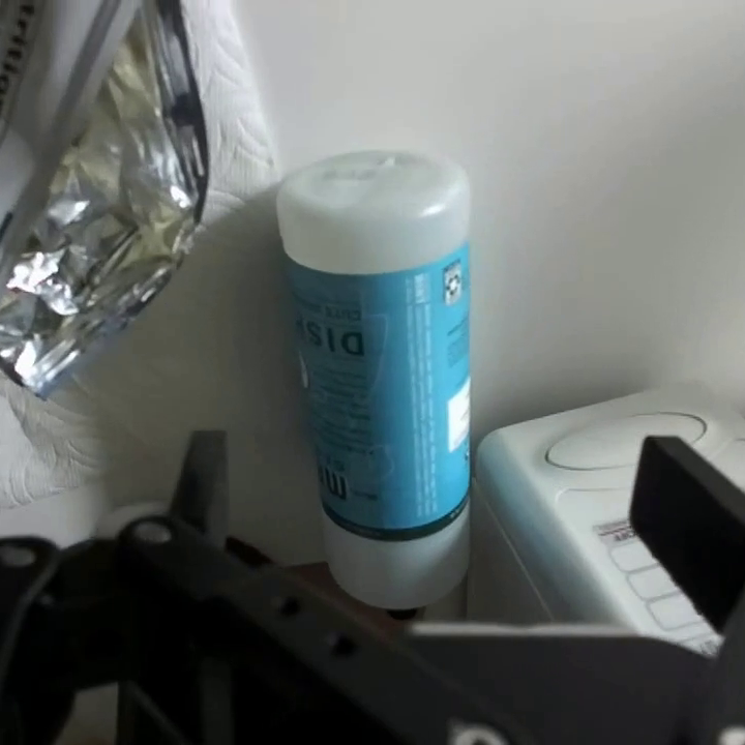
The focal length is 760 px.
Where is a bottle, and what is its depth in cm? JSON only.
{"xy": [374, 205], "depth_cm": 22.9}
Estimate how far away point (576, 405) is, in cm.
34.3
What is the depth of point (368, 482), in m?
0.278
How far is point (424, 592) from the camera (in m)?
0.310
